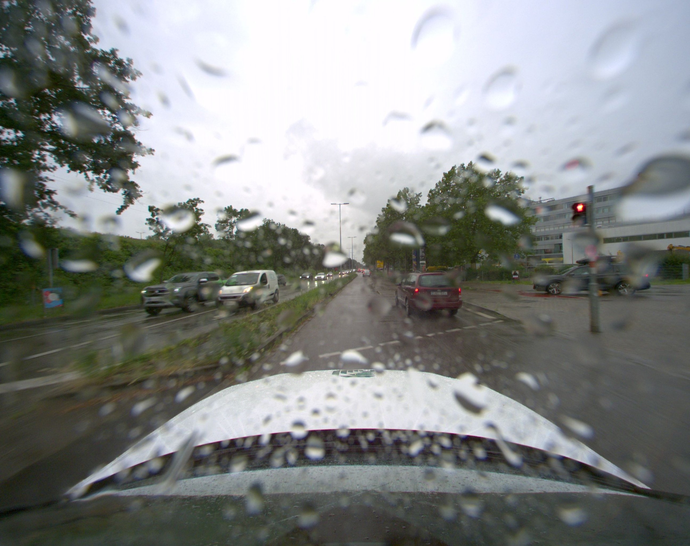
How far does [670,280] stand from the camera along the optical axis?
18.8m

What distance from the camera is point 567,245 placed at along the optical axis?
7506 centimetres

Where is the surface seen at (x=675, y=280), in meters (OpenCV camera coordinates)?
(23.05, 0.66, 18.29)

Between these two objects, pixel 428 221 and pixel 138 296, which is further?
pixel 428 221

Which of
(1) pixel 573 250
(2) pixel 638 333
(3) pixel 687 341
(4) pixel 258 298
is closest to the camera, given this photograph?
(3) pixel 687 341

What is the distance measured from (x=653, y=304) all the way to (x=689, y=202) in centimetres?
10535

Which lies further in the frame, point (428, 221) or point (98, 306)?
point (428, 221)

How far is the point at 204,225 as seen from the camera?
119ft

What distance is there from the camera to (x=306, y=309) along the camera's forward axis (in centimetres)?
897

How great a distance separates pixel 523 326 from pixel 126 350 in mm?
8606

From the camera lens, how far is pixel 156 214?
70.6 ft

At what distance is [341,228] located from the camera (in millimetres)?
33638

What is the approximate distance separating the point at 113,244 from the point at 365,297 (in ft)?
100

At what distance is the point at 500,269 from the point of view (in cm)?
2947

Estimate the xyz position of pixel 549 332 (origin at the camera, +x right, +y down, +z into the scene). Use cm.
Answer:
(491, 149, 635)

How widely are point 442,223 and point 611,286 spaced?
935 inches

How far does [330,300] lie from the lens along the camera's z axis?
43.6ft

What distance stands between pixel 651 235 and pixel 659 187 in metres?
29.2

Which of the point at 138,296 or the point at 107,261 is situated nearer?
the point at 138,296

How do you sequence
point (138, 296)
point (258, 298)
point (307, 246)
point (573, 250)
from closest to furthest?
point (258, 298), point (138, 296), point (307, 246), point (573, 250)

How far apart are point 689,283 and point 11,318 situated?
36.8 m

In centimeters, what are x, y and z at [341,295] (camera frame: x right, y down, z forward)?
(-50, 147, 1620)

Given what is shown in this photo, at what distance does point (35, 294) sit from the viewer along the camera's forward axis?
1577 centimetres
